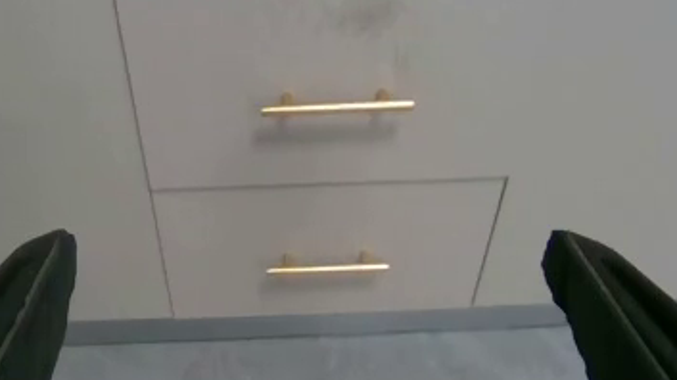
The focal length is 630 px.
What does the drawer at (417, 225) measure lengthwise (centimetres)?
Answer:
Maybe 38.7 centimetres.
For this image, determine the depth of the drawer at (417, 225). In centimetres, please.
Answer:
Roughly 73.2 centimetres.
